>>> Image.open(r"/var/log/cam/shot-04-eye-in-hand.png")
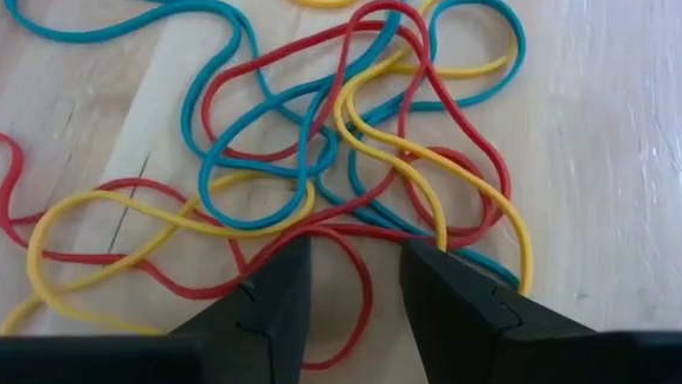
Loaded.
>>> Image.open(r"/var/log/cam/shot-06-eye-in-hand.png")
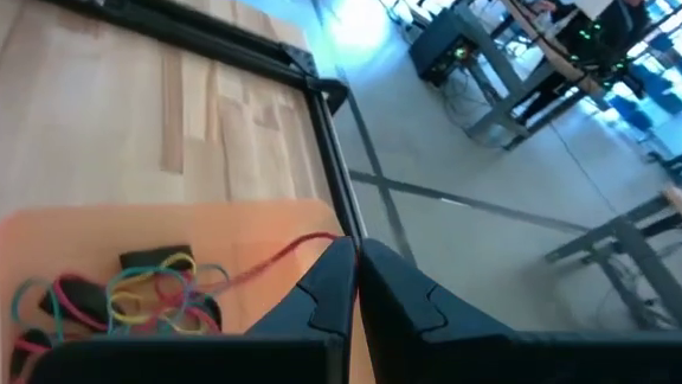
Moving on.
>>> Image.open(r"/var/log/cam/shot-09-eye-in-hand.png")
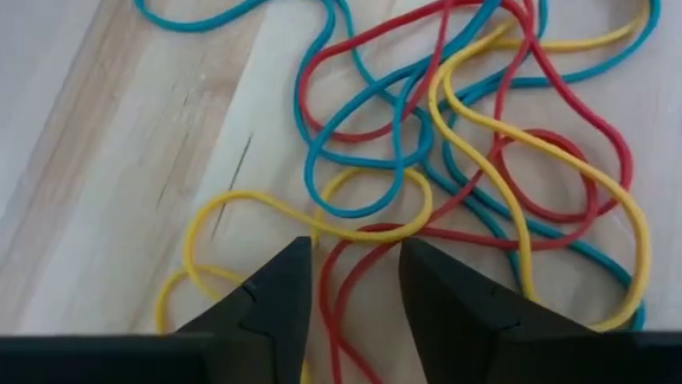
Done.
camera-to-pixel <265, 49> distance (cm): 14
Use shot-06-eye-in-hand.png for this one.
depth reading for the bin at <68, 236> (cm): 24
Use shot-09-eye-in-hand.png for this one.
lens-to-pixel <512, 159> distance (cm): 11
